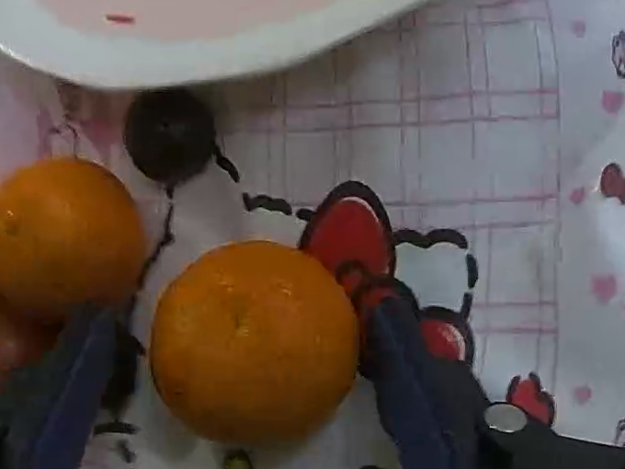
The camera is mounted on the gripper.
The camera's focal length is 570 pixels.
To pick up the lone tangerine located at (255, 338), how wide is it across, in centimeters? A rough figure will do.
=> about 4cm
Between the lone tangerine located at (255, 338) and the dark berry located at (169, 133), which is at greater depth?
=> the dark berry
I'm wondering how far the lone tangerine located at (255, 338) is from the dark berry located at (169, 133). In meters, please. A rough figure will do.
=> about 0.06m
